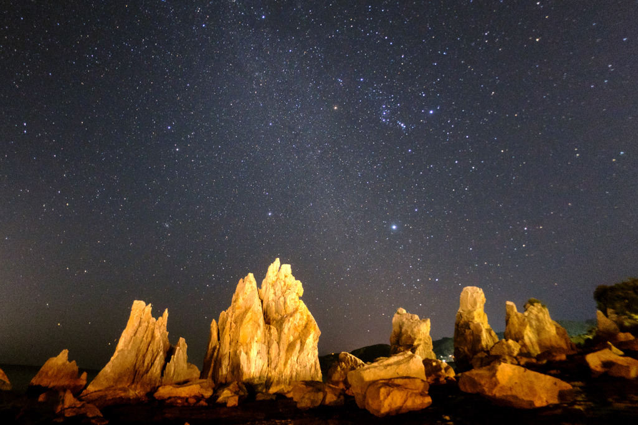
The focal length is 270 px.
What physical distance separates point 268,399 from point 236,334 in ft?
33.9

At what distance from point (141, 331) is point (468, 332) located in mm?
56891

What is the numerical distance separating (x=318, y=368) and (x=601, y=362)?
31699 mm

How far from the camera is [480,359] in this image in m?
42.2

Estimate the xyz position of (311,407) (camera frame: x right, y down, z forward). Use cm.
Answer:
(-65, 1761, 2470)

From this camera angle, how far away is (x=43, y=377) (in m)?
40.4

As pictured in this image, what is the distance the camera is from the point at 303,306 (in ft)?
149

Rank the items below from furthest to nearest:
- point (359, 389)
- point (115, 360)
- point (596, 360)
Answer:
1. point (115, 360)
2. point (596, 360)
3. point (359, 389)

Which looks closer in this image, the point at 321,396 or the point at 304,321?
the point at 321,396

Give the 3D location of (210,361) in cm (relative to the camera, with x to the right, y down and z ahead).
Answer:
(-1539, 2103, 3878)

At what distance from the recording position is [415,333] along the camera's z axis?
56.2 m

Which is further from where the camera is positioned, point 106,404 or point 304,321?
point 304,321

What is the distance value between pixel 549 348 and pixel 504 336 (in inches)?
272

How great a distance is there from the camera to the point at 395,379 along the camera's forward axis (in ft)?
65.1

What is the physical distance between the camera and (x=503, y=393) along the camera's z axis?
17.9 meters

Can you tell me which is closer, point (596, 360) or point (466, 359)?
point (596, 360)

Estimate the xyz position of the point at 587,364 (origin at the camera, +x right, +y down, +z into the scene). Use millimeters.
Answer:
(25659, 14539, 26156)

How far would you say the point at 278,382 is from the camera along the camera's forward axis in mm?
36531

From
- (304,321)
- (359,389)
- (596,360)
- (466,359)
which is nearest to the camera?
(359,389)

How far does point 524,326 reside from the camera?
1820 inches

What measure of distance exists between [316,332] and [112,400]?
25320mm

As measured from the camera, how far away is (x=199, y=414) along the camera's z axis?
24.3 meters

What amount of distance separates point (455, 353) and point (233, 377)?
144 ft
